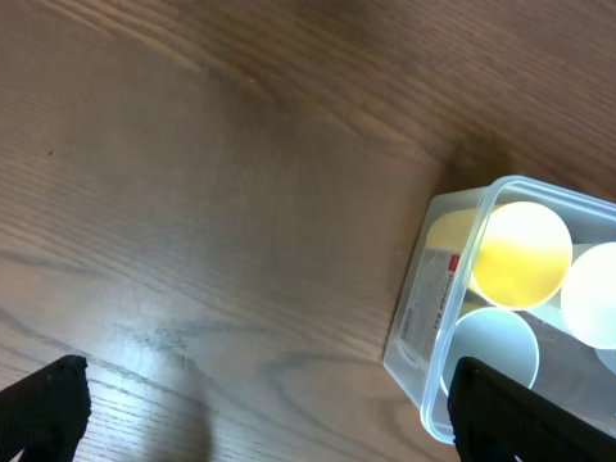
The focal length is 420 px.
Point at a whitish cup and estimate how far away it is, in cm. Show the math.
Pixel: (612, 284)
Edges: (610, 243), (610, 348)
Apparent size = 348 − 243 = 105 px
Physical size ≈ 7.6 cm
Depth = focal length × physical size / apparent size = 420 × 7.6 / 105 = 30.4 cm
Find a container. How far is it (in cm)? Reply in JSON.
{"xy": [578, 384], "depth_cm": 40.3}
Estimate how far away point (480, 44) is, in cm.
36.7
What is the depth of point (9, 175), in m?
0.323
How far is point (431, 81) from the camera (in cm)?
36.3
